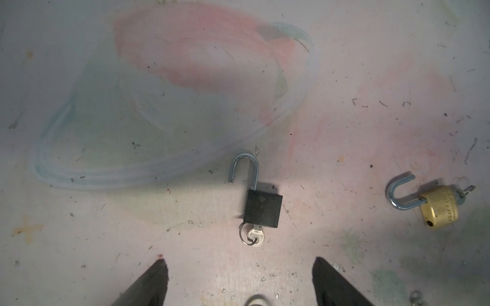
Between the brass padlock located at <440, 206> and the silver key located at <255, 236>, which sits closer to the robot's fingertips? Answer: The silver key.
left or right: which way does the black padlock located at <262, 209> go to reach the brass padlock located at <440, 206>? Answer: Right.
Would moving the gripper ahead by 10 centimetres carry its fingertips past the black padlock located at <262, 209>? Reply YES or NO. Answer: YES.
